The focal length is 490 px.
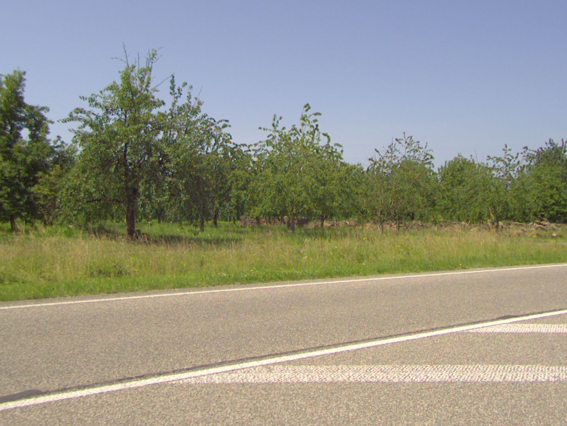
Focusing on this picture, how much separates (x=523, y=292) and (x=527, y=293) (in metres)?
0.09

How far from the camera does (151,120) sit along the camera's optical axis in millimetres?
18022

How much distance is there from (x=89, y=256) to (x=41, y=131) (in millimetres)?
16486

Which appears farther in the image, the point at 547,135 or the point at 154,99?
the point at 547,135

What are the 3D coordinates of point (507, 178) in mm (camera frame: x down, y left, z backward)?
(-2205, -14810, -34313)

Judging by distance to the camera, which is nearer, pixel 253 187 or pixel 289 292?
pixel 289 292

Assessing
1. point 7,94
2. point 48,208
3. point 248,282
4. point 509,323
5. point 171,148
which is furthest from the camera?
point 7,94

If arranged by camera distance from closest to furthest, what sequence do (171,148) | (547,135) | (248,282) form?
1. (248,282)
2. (171,148)
3. (547,135)

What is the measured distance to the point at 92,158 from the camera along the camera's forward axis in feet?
51.9

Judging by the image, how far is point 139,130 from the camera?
665 inches

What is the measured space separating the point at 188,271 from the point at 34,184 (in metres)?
14.7

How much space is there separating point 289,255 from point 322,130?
46.3 feet

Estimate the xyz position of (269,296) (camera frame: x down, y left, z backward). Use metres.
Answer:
(1.38, 0.26, -8.43)

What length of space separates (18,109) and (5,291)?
69.4 feet

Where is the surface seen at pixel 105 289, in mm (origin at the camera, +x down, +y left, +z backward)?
(1328, 3211, -8453)

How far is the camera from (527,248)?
20754mm

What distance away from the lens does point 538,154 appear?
55.7 m

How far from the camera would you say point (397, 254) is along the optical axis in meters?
15.8

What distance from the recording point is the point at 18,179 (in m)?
22.8

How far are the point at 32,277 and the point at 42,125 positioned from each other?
17.4 m

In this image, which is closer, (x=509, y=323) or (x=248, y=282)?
(x=509, y=323)

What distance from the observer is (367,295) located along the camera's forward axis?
350 inches

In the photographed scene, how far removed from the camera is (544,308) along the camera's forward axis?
8.27 m
